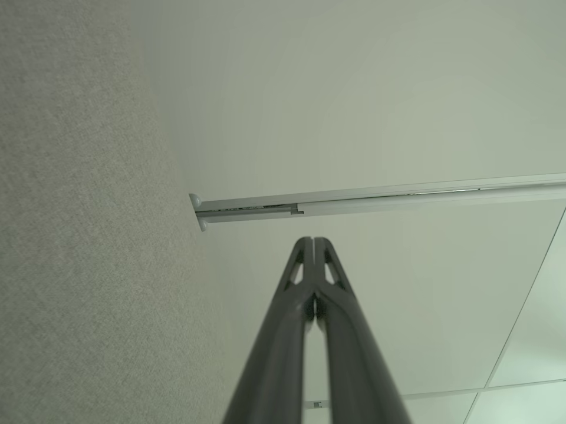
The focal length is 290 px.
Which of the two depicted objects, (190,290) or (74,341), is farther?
(190,290)

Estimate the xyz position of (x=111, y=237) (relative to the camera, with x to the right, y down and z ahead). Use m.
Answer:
(-0.123, 0.018, 0.221)

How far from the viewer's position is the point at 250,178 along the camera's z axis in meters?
0.73

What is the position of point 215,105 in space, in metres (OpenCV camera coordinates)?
(-0.145, -0.234, 0.658)

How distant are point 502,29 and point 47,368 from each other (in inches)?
30.82

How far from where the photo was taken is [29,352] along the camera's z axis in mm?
149

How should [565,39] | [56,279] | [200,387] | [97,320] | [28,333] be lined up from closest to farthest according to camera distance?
[28,333] < [56,279] < [97,320] < [200,387] < [565,39]

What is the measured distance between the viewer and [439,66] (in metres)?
0.55

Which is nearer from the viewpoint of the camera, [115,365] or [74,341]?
[74,341]

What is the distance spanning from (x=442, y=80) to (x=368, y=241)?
424mm

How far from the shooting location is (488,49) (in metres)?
0.52

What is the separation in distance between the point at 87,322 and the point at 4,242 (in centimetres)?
6.8

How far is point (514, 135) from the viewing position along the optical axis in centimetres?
58.6

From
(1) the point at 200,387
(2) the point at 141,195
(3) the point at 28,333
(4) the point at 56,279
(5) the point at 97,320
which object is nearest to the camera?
(3) the point at 28,333

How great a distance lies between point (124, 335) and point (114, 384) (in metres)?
0.03

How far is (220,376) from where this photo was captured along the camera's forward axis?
0.40 m

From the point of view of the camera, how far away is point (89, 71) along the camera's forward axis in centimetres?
22.5

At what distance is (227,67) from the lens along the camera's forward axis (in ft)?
2.03

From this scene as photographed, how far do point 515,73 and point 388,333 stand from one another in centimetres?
84.5

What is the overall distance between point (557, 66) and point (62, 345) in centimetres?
86.0

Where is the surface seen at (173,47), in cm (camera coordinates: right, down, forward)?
(-21.5, -32.7, 60.4)

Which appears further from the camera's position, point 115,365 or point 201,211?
point 201,211

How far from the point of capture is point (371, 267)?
32.21 inches
